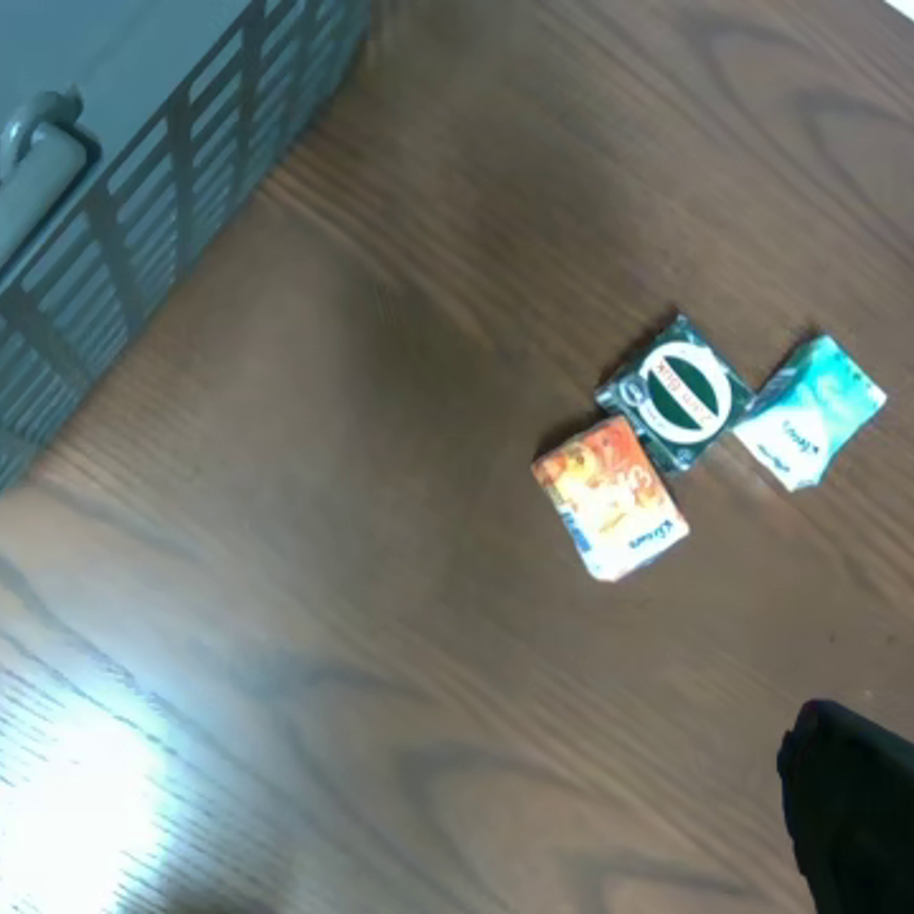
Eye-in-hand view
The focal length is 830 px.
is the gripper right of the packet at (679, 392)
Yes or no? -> No
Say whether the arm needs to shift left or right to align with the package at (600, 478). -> Right
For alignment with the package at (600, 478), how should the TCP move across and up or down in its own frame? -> Right: 116 mm; down: 126 mm
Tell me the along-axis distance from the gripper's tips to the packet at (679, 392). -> 349 mm
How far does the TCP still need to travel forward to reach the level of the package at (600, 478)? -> 310 mm
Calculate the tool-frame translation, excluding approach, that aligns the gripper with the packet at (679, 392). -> Right: 164 mm; down: 93 mm
